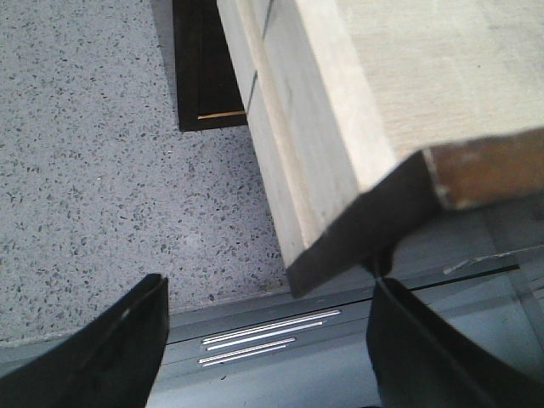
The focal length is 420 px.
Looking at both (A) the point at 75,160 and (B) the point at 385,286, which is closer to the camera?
(B) the point at 385,286

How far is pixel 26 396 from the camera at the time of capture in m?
0.061

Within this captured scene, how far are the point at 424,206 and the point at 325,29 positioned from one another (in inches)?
1.93

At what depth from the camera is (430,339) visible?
83 millimetres

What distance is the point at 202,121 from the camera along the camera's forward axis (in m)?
0.266

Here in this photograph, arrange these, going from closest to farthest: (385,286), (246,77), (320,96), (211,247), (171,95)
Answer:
(320,96)
(385,286)
(246,77)
(211,247)
(171,95)

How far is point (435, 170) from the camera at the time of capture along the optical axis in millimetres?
55

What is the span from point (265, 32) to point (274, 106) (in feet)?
0.066

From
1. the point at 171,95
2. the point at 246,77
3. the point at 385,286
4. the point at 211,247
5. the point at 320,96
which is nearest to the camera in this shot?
the point at 320,96

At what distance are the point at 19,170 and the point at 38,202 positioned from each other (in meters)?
0.024

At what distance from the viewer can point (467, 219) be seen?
6.2 centimetres

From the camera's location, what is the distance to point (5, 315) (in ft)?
0.678

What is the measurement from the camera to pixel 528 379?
2.87 inches

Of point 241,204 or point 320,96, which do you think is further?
point 241,204

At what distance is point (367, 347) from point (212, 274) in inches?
5.16

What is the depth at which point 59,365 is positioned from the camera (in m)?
0.070

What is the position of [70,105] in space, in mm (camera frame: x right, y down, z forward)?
(-126, -51, 265)

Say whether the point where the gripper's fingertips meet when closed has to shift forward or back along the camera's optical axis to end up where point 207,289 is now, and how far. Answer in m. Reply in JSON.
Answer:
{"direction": "forward", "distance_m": 0.113}

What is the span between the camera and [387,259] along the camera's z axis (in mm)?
87

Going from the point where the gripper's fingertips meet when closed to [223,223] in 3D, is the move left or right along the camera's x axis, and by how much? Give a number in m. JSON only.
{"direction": "left", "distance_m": 0.028}

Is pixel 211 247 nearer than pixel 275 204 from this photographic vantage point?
No

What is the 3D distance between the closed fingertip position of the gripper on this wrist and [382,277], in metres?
0.032

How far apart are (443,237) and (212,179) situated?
19.7 cm

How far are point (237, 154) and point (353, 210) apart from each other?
19.8cm

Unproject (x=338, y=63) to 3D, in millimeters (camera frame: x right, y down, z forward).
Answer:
(13, -25, 86)

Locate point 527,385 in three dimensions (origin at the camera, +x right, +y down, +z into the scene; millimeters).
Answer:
(42, 33, 69)

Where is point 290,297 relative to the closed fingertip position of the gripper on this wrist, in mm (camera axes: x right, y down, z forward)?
(11, 34, 139)
